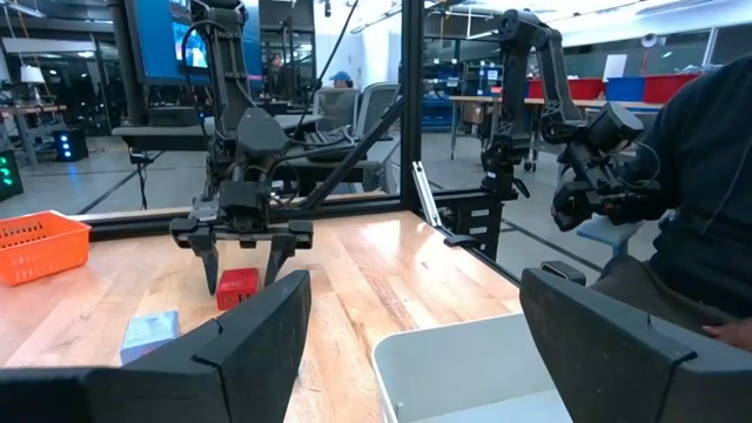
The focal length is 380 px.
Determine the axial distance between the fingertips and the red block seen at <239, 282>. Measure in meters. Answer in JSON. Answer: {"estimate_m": 0.310}
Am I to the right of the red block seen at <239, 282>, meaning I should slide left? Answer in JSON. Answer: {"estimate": true}
